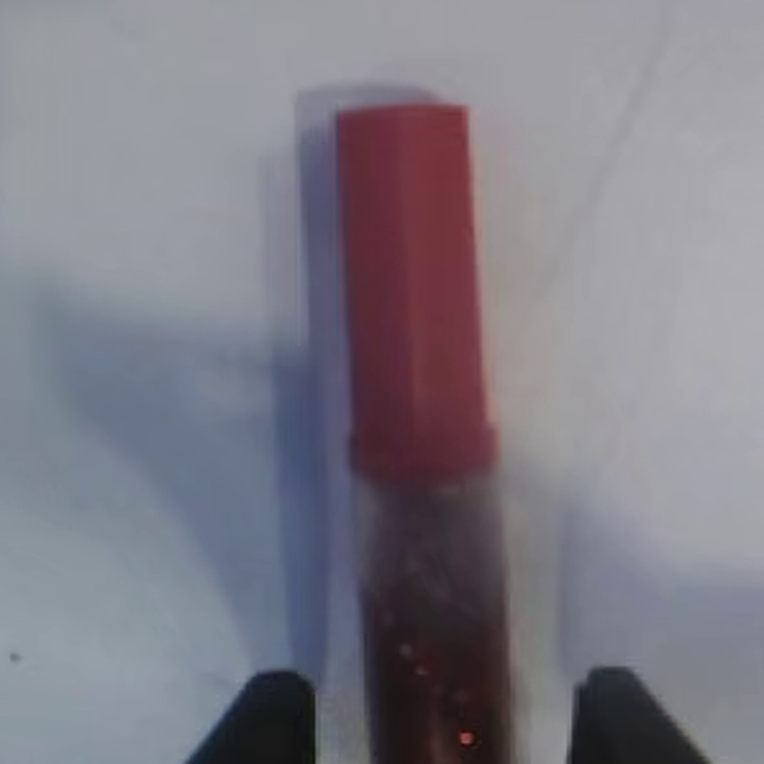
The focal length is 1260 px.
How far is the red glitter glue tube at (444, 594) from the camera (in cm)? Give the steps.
Actual size ≈ 1.3 cm
Edges: (363, 600), (504, 591)
Size in the image = sqrt((504 - 363)^2 + (600 - 591)^2) = 141 px
Distance = focal length * actual size / size in the image = 1260 * 1.3 / 141 = 11.6 cm
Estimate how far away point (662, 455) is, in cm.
12.4
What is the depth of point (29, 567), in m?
0.125
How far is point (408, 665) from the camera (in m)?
0.118
